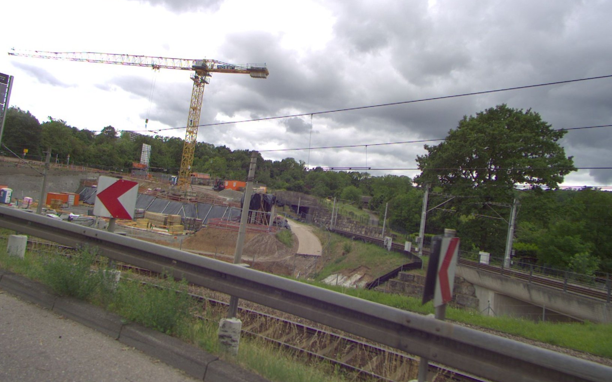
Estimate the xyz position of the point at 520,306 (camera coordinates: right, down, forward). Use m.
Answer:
(14.83, 7.69, 26.22)

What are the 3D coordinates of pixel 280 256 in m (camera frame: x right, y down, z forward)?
(-3.23, 7.70, 45.26)

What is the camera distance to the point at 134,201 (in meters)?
4.81

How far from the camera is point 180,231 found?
49.8m

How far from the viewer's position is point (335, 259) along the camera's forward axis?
43709 millimetres

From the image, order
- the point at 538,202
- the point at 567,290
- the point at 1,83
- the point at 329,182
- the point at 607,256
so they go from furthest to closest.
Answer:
1. the point at 607,256
2. the point at 538,202
3. the point at 567,290
4. the point at 329,182
5. the point at 1,83

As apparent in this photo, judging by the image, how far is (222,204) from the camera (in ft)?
245

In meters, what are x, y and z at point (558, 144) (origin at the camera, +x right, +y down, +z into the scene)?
(30.24, -5.30, 45.86)

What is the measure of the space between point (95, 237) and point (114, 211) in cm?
4148

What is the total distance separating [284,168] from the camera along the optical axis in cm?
1028

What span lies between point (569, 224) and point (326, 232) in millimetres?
32938

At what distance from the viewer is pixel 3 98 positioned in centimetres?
762

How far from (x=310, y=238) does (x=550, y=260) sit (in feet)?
103

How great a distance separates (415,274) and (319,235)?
28146 millimetres

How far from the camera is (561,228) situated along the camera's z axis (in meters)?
50.6

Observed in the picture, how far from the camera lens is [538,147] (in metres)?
45.0

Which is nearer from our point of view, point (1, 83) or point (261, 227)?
point (1, 83)

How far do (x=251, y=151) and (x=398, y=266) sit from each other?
69.8 ft

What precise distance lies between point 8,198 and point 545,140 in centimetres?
7585

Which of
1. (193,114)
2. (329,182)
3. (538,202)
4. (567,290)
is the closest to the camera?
(329,182)

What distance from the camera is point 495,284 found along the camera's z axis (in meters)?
26.0

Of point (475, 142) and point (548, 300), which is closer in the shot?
point (548, 300)
